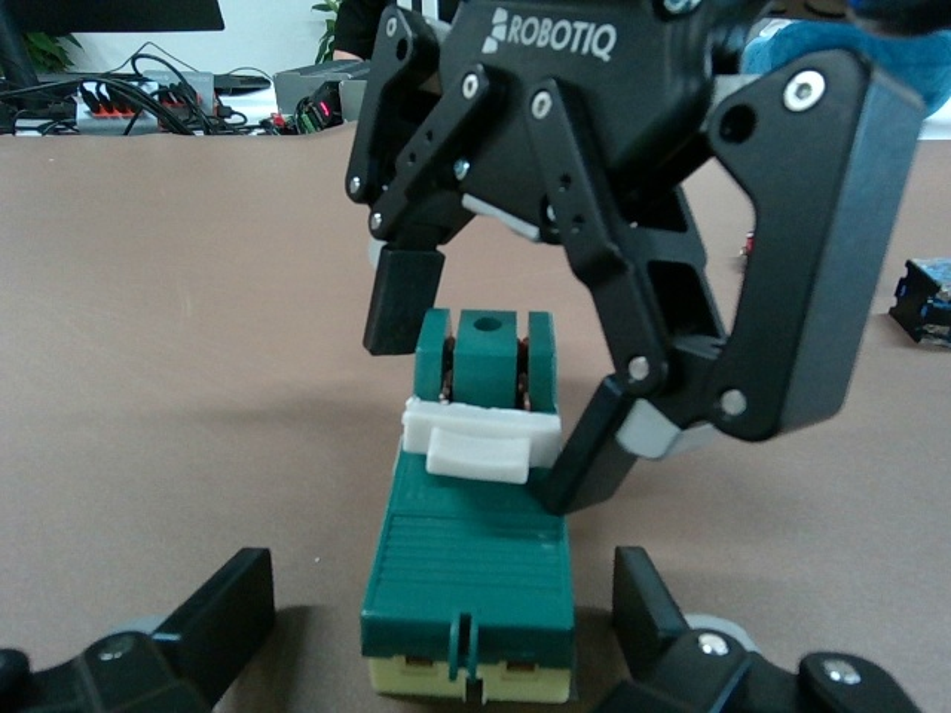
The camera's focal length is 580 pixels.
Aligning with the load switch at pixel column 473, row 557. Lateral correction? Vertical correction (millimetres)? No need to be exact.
Roughly 9 mm to the right and 23 mm up.
